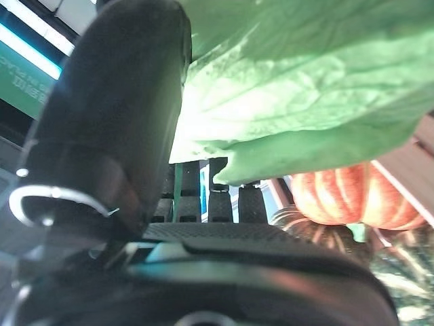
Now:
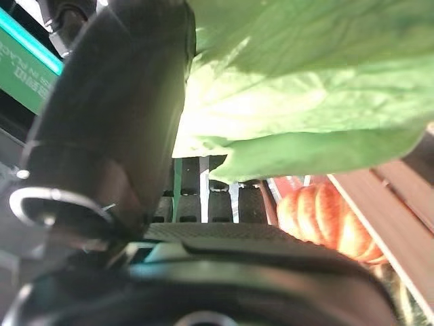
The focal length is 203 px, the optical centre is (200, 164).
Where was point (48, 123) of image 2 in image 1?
on the gripper
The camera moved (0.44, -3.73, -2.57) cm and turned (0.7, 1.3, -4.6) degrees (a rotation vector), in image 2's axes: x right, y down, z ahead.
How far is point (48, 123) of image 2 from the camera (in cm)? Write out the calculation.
Match in image 1: it moves with the camera, so can't triangulate
Depth ≈ 5.0 cm
